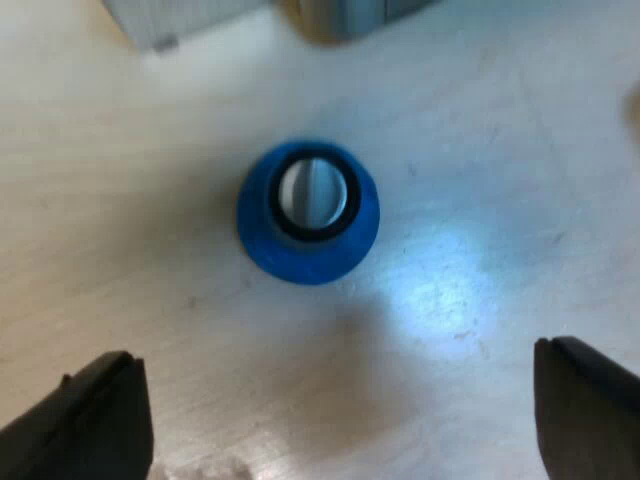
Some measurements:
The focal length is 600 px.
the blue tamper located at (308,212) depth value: 15.2 cm.
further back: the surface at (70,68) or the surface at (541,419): The surface at (70,68).
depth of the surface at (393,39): 22.2 cm.
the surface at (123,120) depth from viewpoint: 21.7 cm.
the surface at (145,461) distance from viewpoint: 11.6 cm.
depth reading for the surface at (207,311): 21.9 cm.
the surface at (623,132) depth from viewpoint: 22.9 cm.
